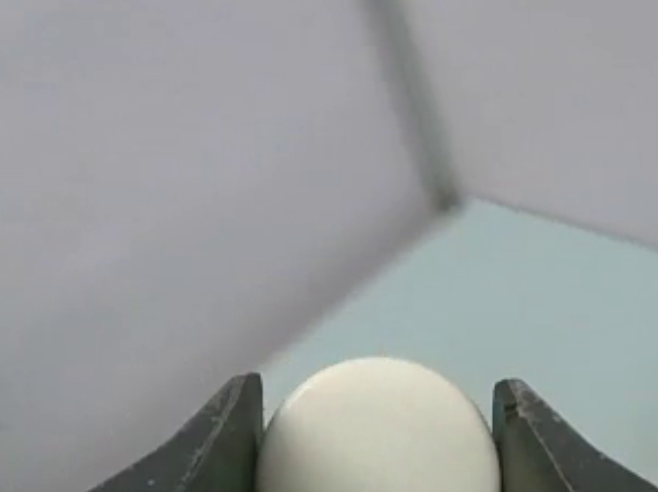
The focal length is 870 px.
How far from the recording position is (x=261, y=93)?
953 millimetres

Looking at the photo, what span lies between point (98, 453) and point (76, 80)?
0.397 meters

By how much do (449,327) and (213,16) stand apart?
405 millimetres

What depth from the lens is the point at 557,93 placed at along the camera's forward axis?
0.902 m

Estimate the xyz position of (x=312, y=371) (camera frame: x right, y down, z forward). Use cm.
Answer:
(-1.7, 13.8, 94.4)

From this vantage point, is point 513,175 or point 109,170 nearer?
point 109,170

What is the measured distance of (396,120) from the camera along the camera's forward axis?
106.9cm

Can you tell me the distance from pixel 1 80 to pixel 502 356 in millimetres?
535

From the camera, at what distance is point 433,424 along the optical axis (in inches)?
5.34

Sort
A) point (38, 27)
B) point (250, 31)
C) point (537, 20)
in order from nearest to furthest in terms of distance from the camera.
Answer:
point (38, 27)
point (537, 20)
point (250, 31)

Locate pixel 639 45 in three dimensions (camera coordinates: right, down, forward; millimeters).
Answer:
(284, -184, 784)

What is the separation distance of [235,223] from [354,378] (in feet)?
2.759

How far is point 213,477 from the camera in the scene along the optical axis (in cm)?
10.2

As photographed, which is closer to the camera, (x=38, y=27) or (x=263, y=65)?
(x=38, y=27)

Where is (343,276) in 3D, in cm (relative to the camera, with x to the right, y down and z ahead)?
(1.9, 4.0, 108.4)

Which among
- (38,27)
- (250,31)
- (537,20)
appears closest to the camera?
(38,27)

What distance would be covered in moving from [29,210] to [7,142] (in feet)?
0.222

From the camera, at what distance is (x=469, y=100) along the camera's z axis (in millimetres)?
1021

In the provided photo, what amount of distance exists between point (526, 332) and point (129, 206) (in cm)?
42.6

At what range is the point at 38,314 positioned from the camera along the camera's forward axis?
869 mm

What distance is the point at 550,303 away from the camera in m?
0.895

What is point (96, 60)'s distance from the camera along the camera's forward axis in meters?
0.841

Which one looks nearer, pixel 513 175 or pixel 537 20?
pixel 537 20
